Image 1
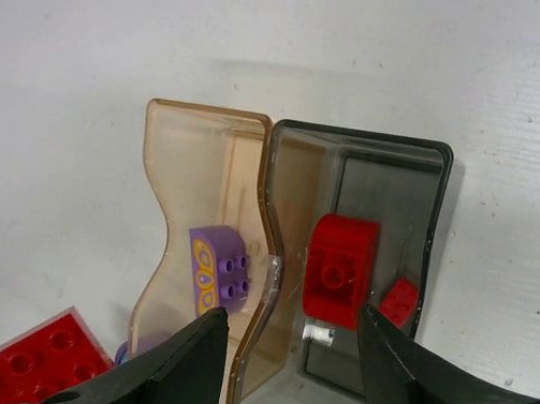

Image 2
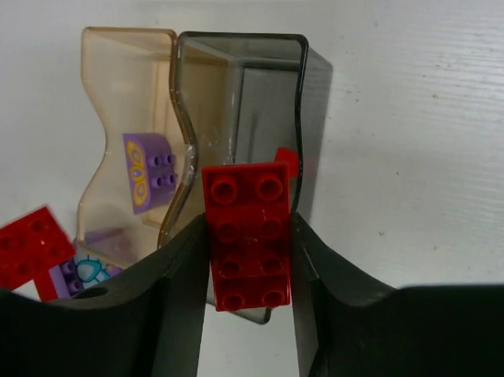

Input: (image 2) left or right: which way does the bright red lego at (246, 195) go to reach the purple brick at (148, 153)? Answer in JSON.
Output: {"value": "left"}
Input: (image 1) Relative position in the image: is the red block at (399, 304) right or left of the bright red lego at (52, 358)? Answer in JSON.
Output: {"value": "right"}
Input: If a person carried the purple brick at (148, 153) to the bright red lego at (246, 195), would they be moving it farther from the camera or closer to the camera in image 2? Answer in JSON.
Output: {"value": "closer"}
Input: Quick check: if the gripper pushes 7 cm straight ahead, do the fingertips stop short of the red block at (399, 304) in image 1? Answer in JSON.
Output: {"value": false}
